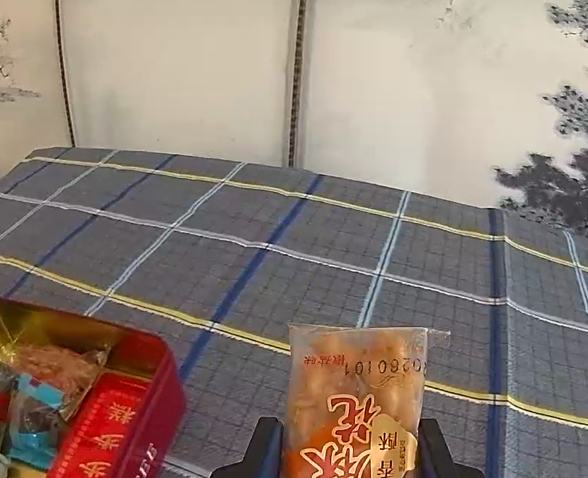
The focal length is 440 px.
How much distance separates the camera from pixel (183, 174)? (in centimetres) 53.8
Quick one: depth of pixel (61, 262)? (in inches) 15.2
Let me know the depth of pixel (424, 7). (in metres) 0.518
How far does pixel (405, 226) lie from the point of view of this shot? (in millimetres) 447
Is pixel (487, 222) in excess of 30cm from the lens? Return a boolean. true
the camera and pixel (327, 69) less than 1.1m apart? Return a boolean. true
